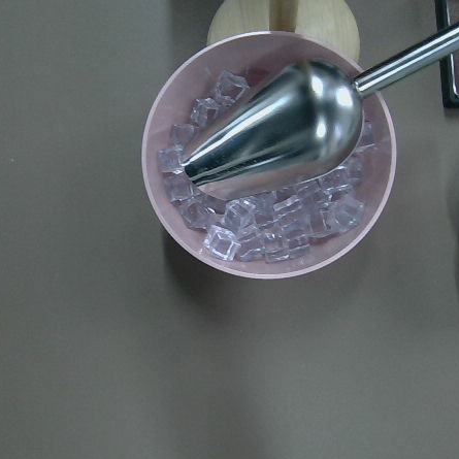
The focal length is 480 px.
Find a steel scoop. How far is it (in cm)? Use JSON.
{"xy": [289, 131], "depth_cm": 35.9}
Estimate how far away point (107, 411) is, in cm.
46.1
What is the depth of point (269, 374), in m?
0.452
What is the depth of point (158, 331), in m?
0.464
